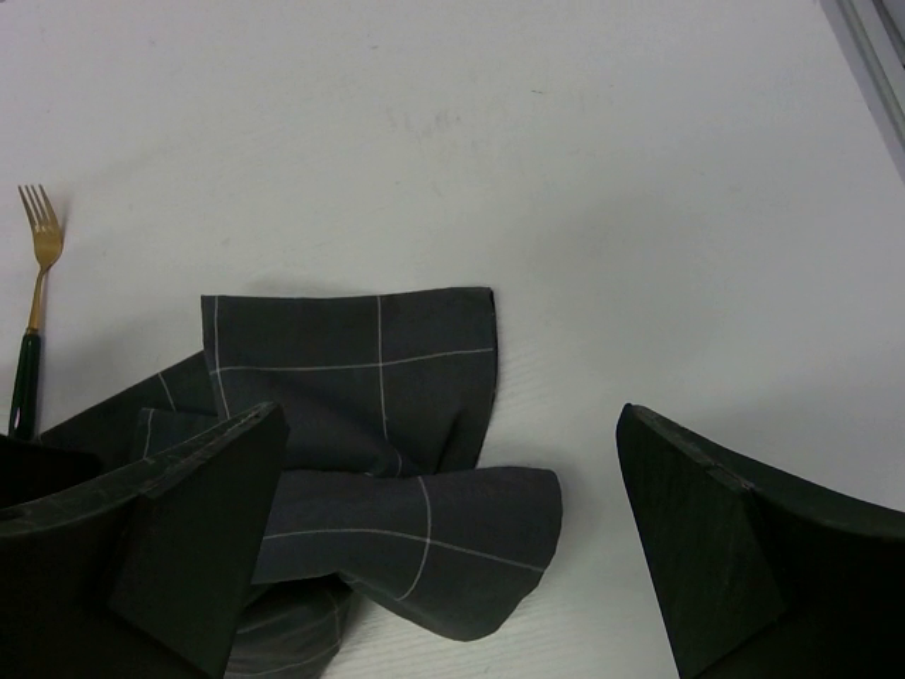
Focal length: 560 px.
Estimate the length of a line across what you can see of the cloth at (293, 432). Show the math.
Physical span ≈ 21.3 cm
Opposite edges: (261, 298), (342, 635)
Span in pixels = √((342 − 261)² + (635 − 298)²) = 347 px
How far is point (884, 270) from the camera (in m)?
0.306
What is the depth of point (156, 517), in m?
0.087
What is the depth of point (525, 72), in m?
0.361
